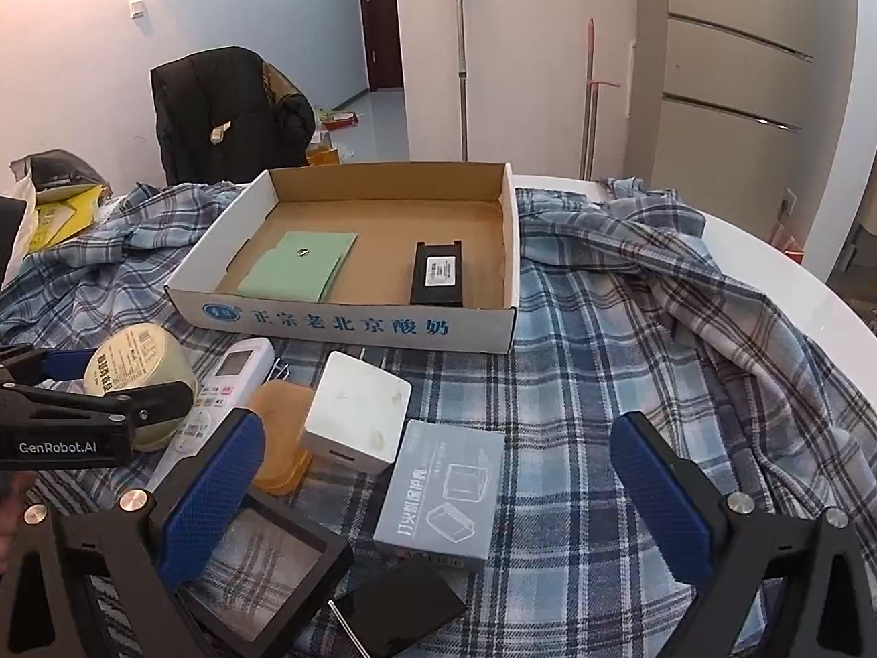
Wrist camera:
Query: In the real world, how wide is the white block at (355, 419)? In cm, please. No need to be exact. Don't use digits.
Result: four centimetres
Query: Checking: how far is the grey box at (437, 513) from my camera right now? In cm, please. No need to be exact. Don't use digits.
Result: fifteen centimetres
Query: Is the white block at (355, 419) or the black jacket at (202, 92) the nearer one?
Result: the white block
